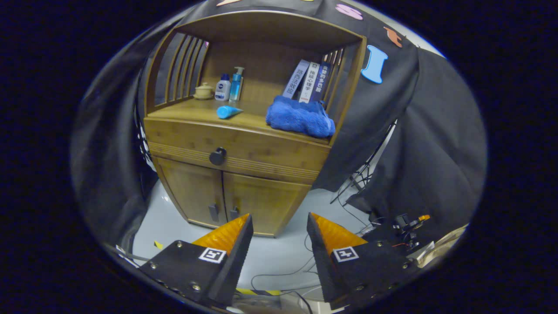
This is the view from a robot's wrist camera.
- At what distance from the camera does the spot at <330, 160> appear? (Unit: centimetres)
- 94.1 centimetres
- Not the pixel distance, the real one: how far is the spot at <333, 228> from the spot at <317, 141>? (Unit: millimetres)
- 276 millimetres
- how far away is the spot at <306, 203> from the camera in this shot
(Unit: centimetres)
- 108.4 centimetres
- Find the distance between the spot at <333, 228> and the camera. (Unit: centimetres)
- 10.5 centimetres
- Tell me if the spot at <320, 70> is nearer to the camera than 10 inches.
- no
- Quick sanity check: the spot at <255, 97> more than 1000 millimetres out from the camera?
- no
